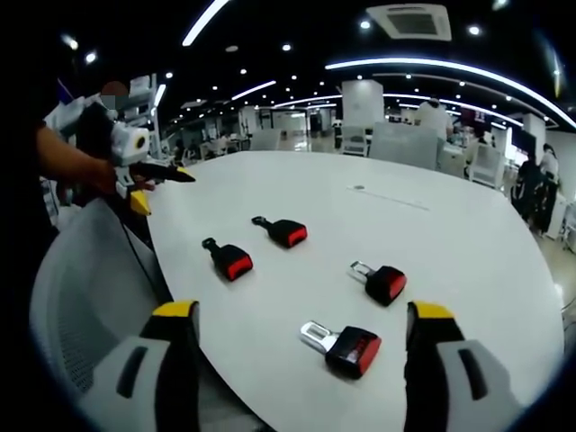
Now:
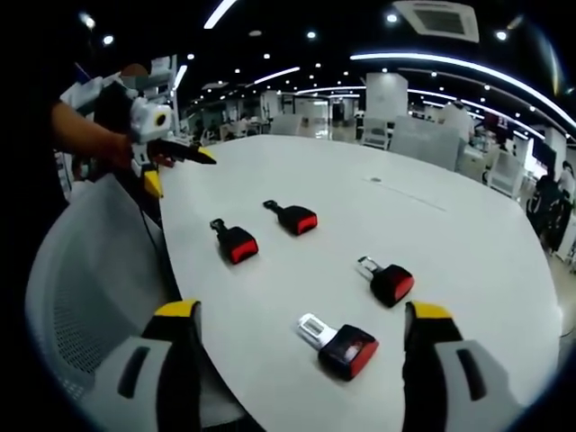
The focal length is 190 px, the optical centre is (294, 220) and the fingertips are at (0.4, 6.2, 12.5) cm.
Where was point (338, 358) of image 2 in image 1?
[345, 358]
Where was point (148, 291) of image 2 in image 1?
[141, 314]
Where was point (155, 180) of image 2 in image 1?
[141, 198]
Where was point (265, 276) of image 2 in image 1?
[262, 290]
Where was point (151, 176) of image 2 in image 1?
[137, 195]
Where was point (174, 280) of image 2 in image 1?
[170, 296]
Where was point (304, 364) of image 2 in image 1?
[310, 368]
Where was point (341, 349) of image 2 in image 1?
[347, 350]
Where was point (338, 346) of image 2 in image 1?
[343, 347]
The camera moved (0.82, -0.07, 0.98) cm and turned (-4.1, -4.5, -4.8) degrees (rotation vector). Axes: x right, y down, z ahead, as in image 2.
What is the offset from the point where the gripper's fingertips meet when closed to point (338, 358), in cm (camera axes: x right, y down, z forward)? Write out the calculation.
Same point in image 1: (345, 358)
Lens distortion: too large to triangulate
Depth by eye: about 13.3 cm
Right of the camera: about 3.9 cm
Down from the camera: about 12.3 cm
Offset = (right, down, depth) - fingertips = (3.9, 12.3, 13.3) - (0.4, 6.2, 12.5) = (3.5, 6.1, 0.8) cm
If I closed now, would that point be between the fingertips? no
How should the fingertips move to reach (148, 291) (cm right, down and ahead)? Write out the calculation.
Same point in image 1: (141, 314)
Lens distortion: too large to triangulate
Depth by eye: about 19.7 cm
Right of the camera: about -20.9 cm
Down from the camera: about 10.2 cm
Offset = (right, down, depth) - fingertips = (-20.9, 10.2, 19.7) - (0.4, 6.2, 12.5) = (-21.3, 4.0, 7.2) cm
If I closed now, would that point be between the fingertips? no
